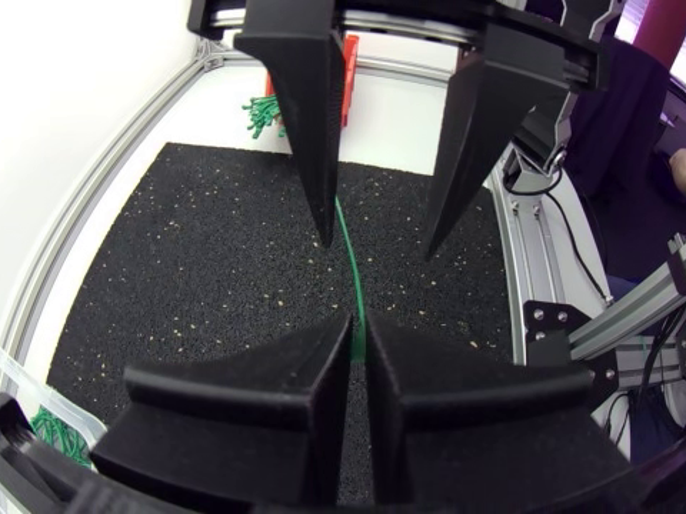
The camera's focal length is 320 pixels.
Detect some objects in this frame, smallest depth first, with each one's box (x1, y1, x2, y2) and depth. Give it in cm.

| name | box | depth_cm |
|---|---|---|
| black rubber mat | [49, 144, 512, 503] | 39.2 |
| red plastic holder | [266, 34, 359, 127] | 57.5 |

